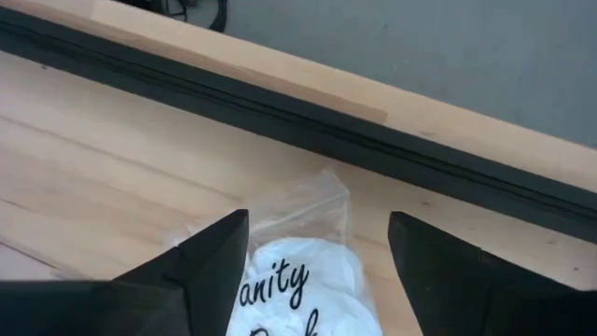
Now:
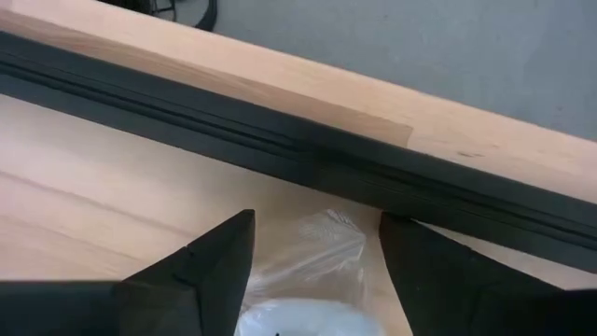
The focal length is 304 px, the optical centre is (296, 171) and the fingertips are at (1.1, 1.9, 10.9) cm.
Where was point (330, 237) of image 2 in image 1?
[320, 192]
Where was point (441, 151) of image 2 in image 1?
[409, 130]
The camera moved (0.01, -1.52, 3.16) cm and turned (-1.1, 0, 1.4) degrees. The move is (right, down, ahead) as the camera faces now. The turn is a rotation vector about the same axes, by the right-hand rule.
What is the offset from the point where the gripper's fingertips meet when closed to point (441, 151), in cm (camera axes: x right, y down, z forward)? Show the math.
In image 1: (409, 130)
Lens distortion: small
With the camera's turn undone = (409, 130) rotated by (1.1, 0, -1.4) degrees = (408, 121)
Shift in x = 408 - 441 = -33 px
Pixels from centre = 408 - 296 = 112 px
Depth = (focal length * move right - pixels from centre * move ahead) / shift = (304 * 0.01 - 112 * 3.16) / (-33) = (3.04 - 353.92) / (-33) = -350.88 / (-33) = 10.6 cm
Right of the camera = (x - centre x) * depth / focal length = (441 - 296) * 10.6 / 304 = 5.1 cm
Down from the camera = (y - centre y) * depth / focal length = (151 - 171) * 10.6 / 304 = -0.7 cm
Offset = (right, down, depth) - fingertips = (5.1, -0.7, 10.6) - (1.1, 1.9, 10.9) = (4.0, -2.6, -0.3) cm
Between the fingers? no
